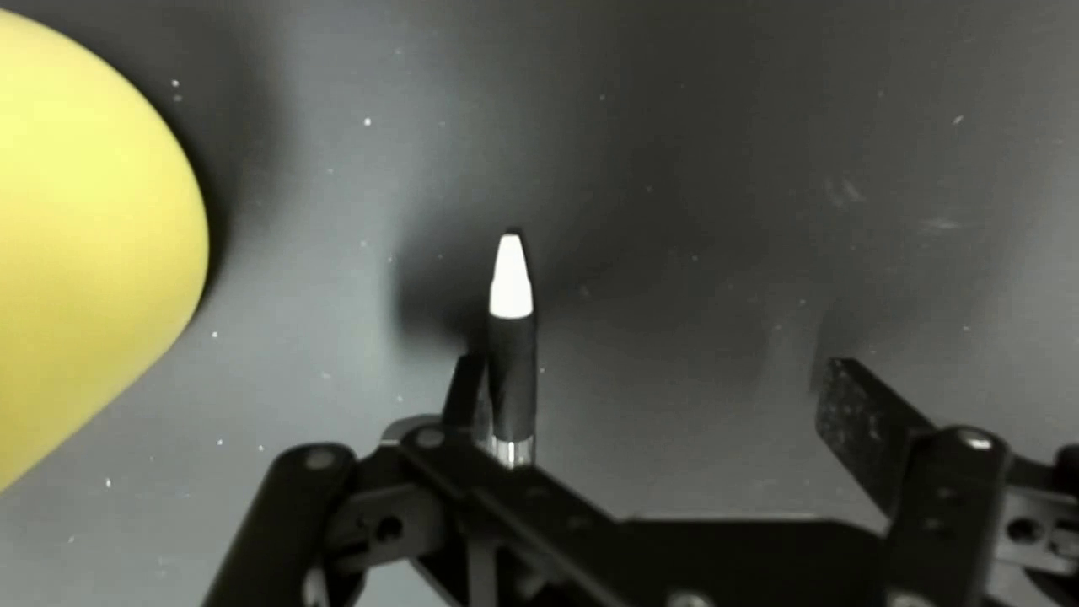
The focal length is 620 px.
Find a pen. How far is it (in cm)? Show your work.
Location: (511, 310)
Edges: (489, 350), (535, 350)
Apparent size = 535 - 489 = 46 px
Physical size ≈ 1.2 cm
Depth = focal length × physical size / apparent size = 620 × 1.2 / 46 = 16.2 cm
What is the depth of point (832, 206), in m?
0.16
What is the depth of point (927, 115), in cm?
15.3
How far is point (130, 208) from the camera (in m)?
0.11
